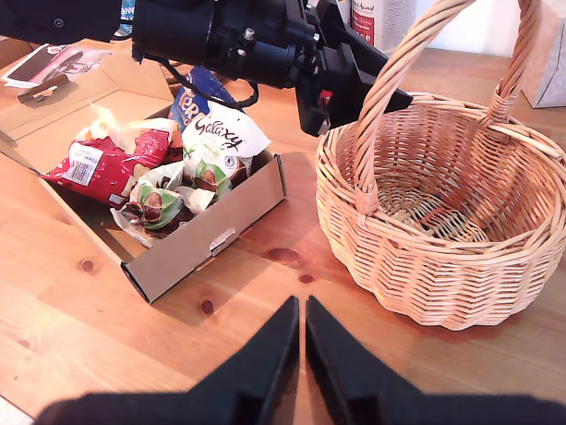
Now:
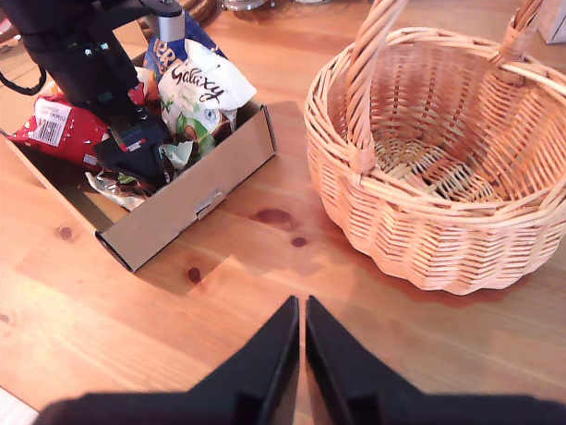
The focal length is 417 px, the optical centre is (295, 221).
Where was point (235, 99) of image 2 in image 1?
[252, 148]
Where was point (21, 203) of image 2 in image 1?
[47, 237]
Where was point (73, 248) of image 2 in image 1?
[94, 280]
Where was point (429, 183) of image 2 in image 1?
[427, 228]
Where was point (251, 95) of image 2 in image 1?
[266, 145]
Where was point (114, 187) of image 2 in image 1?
[137, 222]
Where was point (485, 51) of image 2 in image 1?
[474, 113]
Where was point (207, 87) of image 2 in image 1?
[227, 137]
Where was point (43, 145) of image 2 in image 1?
[74, 184]
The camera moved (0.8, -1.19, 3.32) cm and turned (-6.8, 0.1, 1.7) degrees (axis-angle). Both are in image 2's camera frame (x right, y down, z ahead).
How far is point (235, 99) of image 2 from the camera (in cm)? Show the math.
Same point in image 1: (252, 148)
Lens distortion: small
Corrected for the turn = (252, 148) rotated by (6.8, -0.1, -1.7) degrees = (247, 97)
Disparity in x = 247 − 235 = 12 px
Pixels from centre = 247 − 295 = -48 px
Depth = (focal length × move right − pixels from centre × move ahead) / disparity = (417 × 0.8 − (-48) × 3.32) / 12 = (333.6 − (-159.36)) / 12 = 492.96 / 12 = 41.1 cm
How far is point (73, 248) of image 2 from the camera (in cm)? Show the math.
Same point in image 1: (94, 280)
Lens distortion: small
Corrected for the turn = (94, 280) rotated by (6.8, -0.1, -1.7) degrees = (96, 236)
Disparity in x = 96 − 73 = 23 px
Pixels from centre = 96 − 295 = -199 px
Depth = (focal length × move right − pixels from centre × move ahead) / disparity = (417 × 0.8 − (-199) × 3.32) / 23 = (333.6 − (-660.68)) / 23 = 994.28 / 23 = 43.2 cm
